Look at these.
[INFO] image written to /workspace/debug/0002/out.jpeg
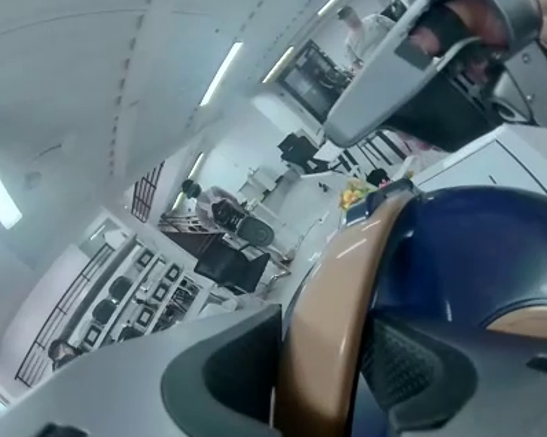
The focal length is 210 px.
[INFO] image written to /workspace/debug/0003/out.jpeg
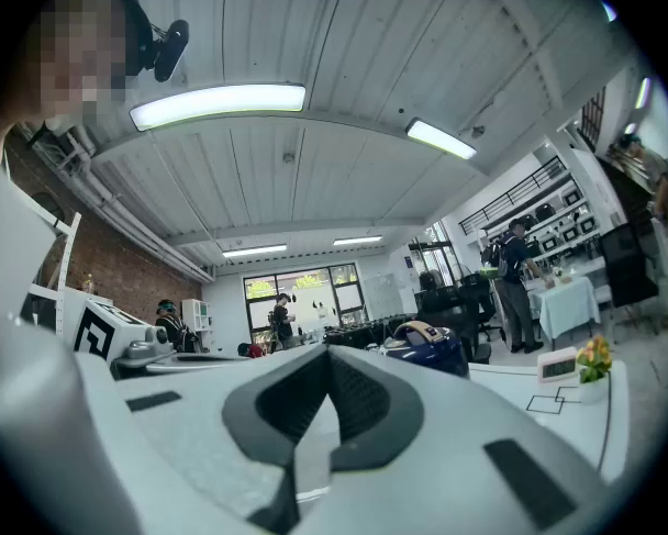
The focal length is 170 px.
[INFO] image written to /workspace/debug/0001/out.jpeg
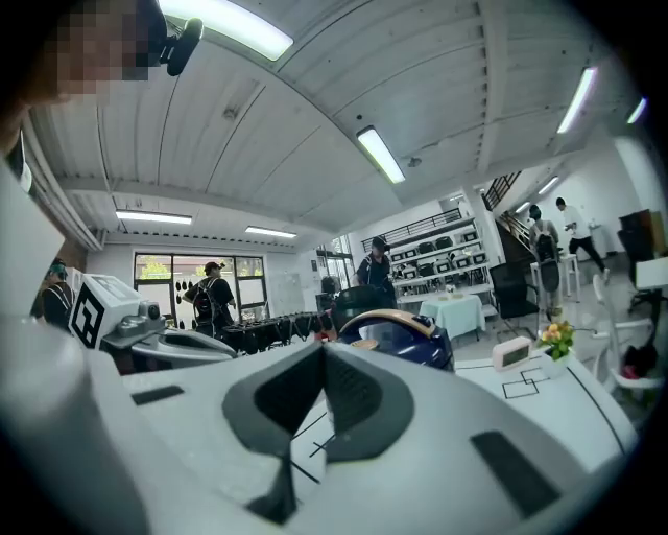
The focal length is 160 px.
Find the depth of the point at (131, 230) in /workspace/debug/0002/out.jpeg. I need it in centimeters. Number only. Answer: 298
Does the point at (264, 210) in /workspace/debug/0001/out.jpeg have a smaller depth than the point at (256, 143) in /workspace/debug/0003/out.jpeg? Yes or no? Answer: no
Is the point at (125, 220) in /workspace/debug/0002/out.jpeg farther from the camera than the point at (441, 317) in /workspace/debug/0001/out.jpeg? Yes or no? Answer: yes
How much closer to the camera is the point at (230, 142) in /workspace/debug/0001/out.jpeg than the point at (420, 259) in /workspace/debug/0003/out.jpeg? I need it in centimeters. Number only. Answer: 452
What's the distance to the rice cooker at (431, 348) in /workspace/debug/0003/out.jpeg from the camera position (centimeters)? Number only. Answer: 36
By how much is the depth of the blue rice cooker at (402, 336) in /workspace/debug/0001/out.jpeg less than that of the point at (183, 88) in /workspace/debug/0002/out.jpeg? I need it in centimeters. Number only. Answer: 273
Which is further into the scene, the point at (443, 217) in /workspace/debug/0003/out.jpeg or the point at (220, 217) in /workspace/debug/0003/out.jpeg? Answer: point at (443, 217) in /workspace/debug/0003/out.jpeg
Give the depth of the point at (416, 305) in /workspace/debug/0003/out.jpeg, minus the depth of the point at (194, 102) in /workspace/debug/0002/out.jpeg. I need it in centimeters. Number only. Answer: 120
